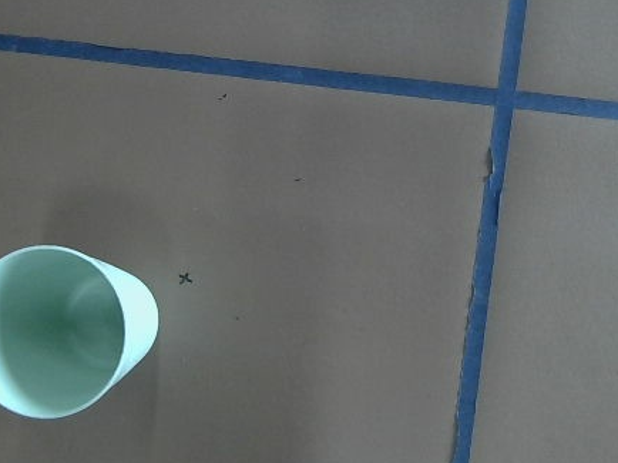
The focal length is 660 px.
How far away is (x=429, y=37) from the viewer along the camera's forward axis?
374 millimetres

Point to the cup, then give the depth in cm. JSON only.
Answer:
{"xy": [56, 328], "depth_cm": 36.6}

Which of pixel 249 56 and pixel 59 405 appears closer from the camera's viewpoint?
pixel 59 405

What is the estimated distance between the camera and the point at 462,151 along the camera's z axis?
368mm

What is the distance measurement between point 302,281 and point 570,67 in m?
0.191

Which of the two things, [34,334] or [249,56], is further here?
[249,56]

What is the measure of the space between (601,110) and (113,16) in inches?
11.13

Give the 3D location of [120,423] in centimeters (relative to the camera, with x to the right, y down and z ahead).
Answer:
(-10.7, 10.9, 37.0)

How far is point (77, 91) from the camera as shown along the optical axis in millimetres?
384

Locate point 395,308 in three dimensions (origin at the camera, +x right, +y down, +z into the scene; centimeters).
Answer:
(4.8, 4.3, 36.5)

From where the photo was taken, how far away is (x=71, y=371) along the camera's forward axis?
1.150 feet

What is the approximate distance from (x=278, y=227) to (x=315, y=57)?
0.099m

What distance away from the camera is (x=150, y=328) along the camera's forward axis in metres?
0.349

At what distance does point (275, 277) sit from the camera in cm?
37.0

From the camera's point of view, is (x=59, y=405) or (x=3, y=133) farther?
(x=3, y=133)

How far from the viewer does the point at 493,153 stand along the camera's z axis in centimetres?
36.7

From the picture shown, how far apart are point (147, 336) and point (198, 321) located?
0.036m

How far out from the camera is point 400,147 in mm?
371
